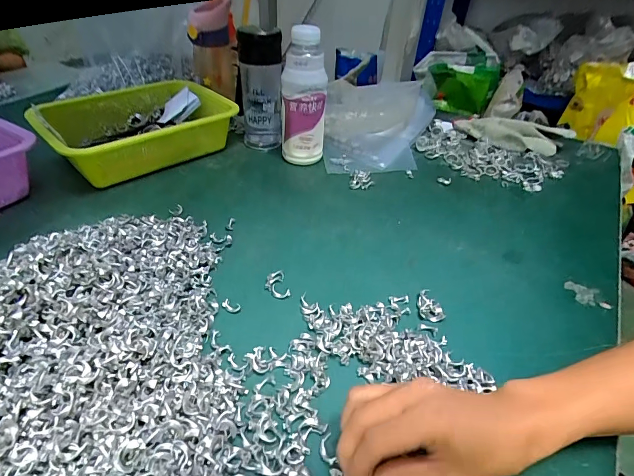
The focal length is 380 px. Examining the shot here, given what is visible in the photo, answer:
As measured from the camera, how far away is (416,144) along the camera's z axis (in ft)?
2.284

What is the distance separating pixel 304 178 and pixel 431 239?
0.746 ft

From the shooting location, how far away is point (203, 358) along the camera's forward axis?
32.1 centimetres

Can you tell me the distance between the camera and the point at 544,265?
0.466 metres

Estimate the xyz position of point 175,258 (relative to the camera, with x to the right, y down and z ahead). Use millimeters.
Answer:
(-147, 22, 397)

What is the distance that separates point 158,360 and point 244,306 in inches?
3.86

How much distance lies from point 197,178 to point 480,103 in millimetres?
1298

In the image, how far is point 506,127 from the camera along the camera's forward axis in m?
0.706

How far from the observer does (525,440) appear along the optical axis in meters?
0.238

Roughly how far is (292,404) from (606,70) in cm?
156.8

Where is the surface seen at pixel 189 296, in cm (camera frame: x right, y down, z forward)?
(-12.5, 5.7, 37.5)

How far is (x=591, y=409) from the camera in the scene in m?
0.254

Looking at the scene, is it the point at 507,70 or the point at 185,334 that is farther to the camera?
the point at 507,70

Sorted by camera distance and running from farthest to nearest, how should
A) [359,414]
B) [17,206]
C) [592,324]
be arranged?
[17,206], [592,324], [359,414]

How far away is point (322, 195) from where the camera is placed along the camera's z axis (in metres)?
0.560

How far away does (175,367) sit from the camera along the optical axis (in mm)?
308

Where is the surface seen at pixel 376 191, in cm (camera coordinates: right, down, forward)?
(8.9, -6.9, 57.5)

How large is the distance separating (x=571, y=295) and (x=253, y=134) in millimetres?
518

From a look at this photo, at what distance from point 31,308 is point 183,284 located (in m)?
0.123

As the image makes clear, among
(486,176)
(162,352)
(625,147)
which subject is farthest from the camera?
(625,147)

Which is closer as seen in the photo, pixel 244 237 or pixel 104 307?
pixel 104 307

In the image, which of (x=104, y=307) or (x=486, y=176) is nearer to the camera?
(x=104, y=307)

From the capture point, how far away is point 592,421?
253mm
